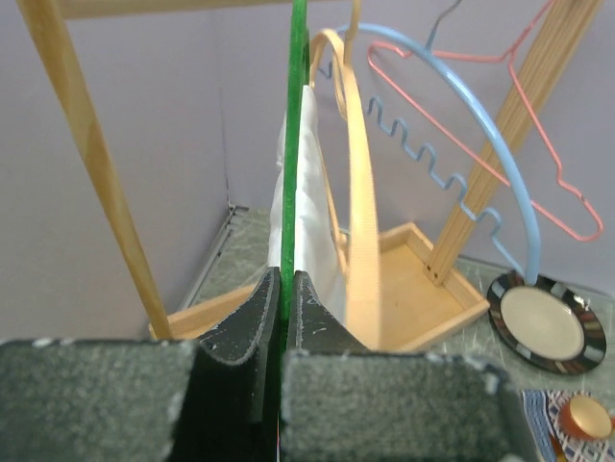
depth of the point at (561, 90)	55.8 centimetres.
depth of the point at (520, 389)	64.9 centimetres.
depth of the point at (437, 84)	59.7 centimetres.
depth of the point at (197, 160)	66.6 centimetres.
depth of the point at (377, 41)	56.8 centimetres.
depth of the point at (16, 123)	30.8 centimetres.
